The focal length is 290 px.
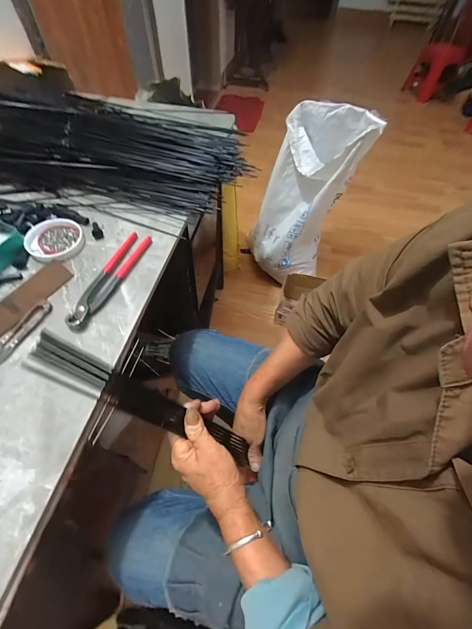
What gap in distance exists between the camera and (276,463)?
1.505ft

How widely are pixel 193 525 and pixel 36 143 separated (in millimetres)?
763

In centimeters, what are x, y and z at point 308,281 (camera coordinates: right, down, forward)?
(33.1, -15.1, 134.2)

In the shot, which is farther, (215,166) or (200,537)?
(215,166)

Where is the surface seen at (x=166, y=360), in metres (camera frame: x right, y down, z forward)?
(-0.285, 0.188, 1.198)

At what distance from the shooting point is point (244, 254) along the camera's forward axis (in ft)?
5.544

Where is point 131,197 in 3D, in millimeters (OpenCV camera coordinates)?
(-203, -226, 566)

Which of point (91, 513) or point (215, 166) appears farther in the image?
point (91, 513)

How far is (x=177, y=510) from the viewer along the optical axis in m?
0.469

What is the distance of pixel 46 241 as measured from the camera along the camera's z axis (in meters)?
0.501

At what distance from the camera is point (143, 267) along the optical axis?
483 millimetres

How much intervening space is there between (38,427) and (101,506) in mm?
659

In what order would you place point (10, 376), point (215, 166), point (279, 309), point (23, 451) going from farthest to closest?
point (279, 309) → point (215, 166) → point (10, 376) → point (23, 451)

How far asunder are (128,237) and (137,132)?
0.870 ft

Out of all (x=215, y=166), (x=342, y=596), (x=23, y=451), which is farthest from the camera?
(x=215, y=166)

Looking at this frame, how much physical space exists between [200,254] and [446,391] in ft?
4.286

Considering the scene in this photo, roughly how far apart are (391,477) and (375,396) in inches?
2.60

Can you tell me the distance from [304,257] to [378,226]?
0.891 meters

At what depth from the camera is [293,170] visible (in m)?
1.221

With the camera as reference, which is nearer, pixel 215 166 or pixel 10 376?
pixel 10 376

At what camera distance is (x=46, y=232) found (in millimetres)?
508

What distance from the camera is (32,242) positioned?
49.8 centimetres

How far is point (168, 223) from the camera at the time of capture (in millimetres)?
554
